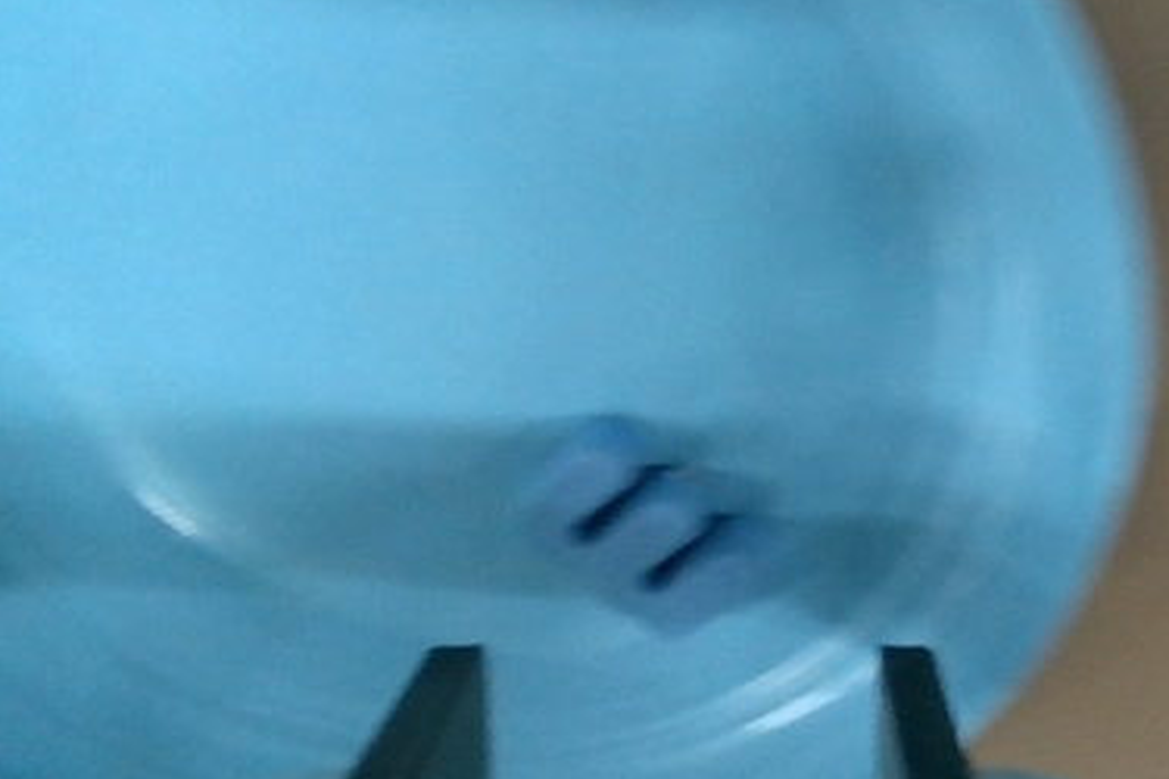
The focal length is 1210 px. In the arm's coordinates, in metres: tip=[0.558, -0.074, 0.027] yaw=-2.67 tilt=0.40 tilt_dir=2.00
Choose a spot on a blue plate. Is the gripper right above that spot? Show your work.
Blue plate: pixel (360, 26)
Where the gripper would land: (689, 578)
Gap right in the image: about -0.039 m
Gap up in the image: about 0.087 m
Image right, in the arm's axes = (cos(yaw), sin(yaw)) = (cos(-2.67), sin(-2.67)) = (-0.891, -0.454)
Image up, in the arm's axes = (-sin(yaw), cos(yaw)) = (0.454, -0.891)
Move = gap right * image right + gap up * image up = -0.039 * (-0.891, -0.454) + 0.087 * (0.454, -0.891) = (0.074, -0.060) m
New position = tip + move = (0.558, -0.074) + (0.074, -0.060) = (0.632, -0.134) m
Length of the move = sqrt(0.074^2 + (-0.060)^2) = 0.095 m
Lined up (within 0.02 m)? 0.095 >= 0.02, so no
